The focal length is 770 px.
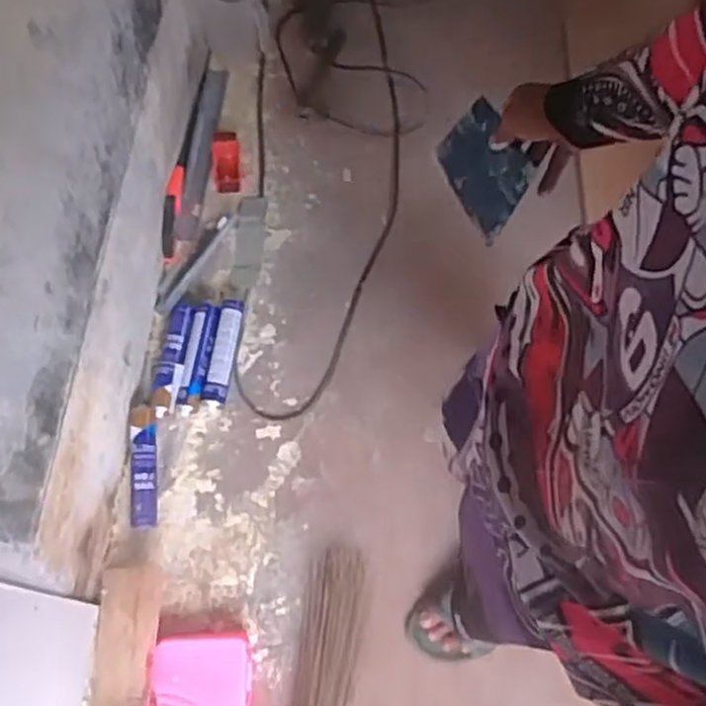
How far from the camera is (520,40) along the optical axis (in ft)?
6.647

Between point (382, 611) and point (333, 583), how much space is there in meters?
0.093

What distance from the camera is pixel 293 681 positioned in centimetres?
124.3

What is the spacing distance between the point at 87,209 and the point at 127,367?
0.366 metres

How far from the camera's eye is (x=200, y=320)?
147.9cm

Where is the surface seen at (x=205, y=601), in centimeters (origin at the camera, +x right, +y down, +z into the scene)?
(-25.5, 42.6, 133.1)

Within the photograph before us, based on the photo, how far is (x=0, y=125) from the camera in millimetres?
836

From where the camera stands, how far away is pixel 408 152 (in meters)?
1.701

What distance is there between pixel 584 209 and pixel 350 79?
88.9 cm

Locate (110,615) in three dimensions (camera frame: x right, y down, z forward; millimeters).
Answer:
(-404, 435, 1281)

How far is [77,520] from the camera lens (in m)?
1.199

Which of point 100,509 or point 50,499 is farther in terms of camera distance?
point 100,509

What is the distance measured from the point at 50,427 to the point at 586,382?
2.814 ft

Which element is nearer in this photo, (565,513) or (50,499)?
(565,513)

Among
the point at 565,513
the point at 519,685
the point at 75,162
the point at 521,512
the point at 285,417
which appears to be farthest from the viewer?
the point at 285,417

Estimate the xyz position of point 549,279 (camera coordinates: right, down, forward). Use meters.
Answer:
(0.117, -0.044, 0.463)

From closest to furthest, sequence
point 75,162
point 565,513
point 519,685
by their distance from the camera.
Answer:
point 565,513, point 75,162, point 519,685

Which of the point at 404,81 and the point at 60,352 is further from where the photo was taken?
the point at 404,81

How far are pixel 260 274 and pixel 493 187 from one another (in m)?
0.840

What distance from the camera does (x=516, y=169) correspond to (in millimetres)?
795

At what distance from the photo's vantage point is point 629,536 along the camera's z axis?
34.1cm

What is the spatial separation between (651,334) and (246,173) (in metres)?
1.416

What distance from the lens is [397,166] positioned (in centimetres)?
168.4
